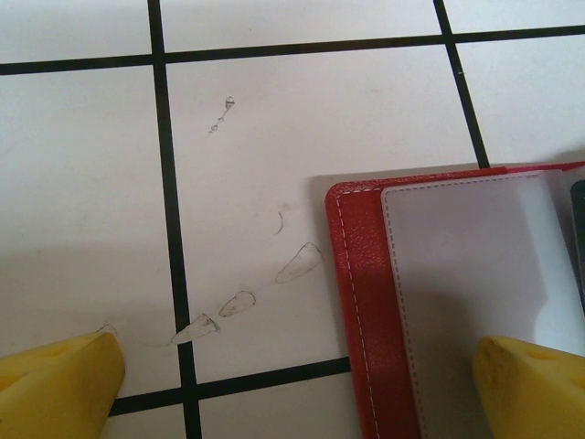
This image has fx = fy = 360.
> Give me the depth of point (533, 262).
(a) 232 mm
(b) 106 mm
(b)
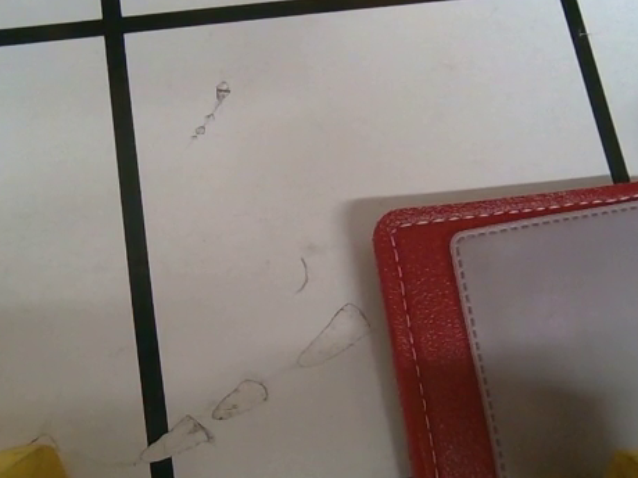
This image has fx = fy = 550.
> Give me the depth of point (14, 76).
(a) 194 mm
(b) 65 mm
(c) 112 mm
(d) 336 mm
(c)
